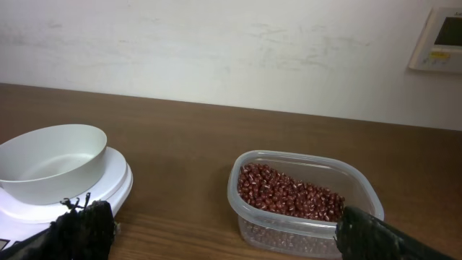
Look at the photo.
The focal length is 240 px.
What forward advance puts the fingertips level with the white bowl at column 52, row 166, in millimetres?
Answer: 192 millimetres or so.
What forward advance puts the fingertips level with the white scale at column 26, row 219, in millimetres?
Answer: 113 millimetres or so.
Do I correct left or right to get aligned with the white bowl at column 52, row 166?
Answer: Hmm, left.
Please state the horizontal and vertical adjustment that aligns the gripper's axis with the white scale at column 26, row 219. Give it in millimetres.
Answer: Move 218 millimetres left and 119 millimetres down.
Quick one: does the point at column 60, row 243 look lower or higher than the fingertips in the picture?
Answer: In the picture, the point at column 60, row 243 appears lower than the fingertips.
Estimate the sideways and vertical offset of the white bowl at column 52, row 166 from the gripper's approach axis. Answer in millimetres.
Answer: Move 241 millimetres left and 105 millimetres down.
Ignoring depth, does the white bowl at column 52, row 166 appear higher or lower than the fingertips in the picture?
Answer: In the picture, the white bowl at column 52, row 166 appears higher than the fingertips.
